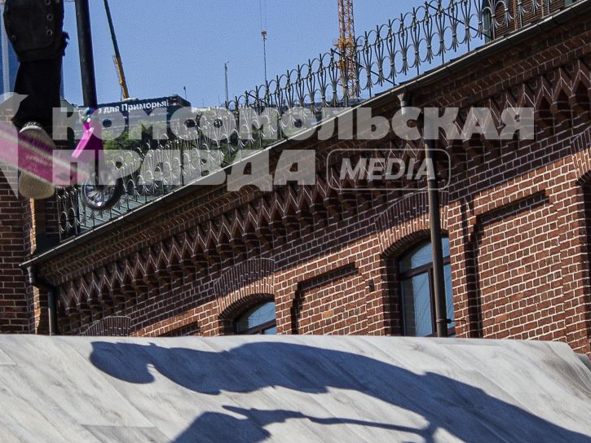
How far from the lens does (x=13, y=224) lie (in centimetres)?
2699

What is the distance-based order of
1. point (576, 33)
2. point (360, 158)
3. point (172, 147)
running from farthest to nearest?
1. point (172, 147)
2. point (360, 158)
3. point (576, 33)

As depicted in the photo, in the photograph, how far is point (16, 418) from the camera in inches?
343

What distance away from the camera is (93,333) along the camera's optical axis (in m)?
26.0

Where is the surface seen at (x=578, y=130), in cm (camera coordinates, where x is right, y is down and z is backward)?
(252, -81, -1705)

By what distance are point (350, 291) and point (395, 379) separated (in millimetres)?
10076

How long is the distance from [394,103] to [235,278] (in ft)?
13.2

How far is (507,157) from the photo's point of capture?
18114 mm

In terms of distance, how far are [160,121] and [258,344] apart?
14011 mm

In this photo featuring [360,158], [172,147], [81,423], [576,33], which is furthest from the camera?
[172,147]

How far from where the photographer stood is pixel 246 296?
22.2m

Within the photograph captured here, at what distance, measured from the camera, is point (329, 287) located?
68.5 feet

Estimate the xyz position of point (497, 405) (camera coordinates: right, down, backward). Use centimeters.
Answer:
(109, 99, -1037)

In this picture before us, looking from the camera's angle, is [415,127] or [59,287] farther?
[59,287]

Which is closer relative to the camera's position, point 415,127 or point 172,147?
point 415,127

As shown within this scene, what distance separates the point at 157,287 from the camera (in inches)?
949

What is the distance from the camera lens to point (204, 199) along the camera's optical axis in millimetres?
22466

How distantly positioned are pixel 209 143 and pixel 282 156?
86.9 inches

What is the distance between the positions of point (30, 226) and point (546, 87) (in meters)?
11.4

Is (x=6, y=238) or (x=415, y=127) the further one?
(x=6, y=238)

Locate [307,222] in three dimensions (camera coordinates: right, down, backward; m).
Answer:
(0.13, 0.01, -21.19)

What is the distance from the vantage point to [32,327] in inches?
1039

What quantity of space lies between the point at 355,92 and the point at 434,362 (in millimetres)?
9633
